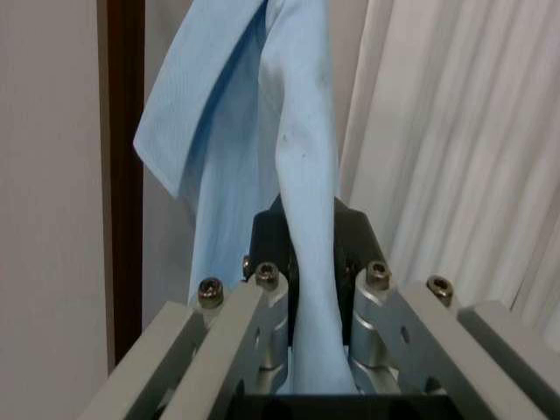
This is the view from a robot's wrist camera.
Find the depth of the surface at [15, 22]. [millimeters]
298 mm.
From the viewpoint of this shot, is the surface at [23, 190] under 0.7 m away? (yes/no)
Yes.
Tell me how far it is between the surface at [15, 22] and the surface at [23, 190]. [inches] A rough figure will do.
5 in.
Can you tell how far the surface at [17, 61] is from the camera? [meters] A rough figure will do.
0.31 m.
